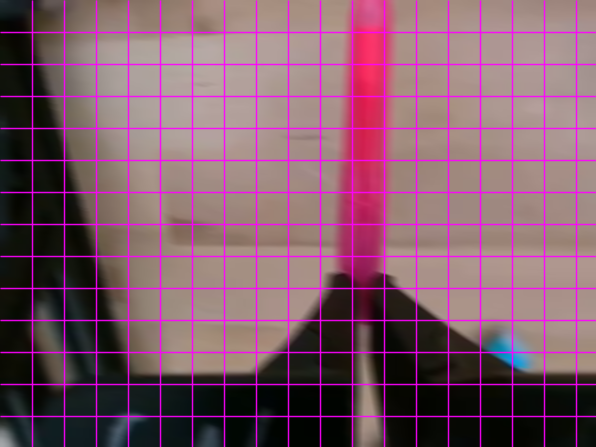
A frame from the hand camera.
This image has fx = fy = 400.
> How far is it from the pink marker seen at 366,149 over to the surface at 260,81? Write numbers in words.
Eight centimetres.
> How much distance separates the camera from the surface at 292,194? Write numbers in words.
Eighteen centimetres.
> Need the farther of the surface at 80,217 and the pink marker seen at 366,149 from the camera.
The surface at 80,217.
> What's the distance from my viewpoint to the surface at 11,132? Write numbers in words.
Seventeen centimetres.
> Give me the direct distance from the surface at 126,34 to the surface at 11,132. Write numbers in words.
Six centimetres.
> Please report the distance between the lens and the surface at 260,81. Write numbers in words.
Seventeen centimetres.
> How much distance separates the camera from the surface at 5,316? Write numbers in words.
Sixteen centimetres.
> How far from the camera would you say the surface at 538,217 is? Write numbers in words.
Seventeen centimetres.
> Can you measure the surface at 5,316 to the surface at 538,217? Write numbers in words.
Twenty-two centimetres.
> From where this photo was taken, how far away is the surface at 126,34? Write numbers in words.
Seventeen centimetres.
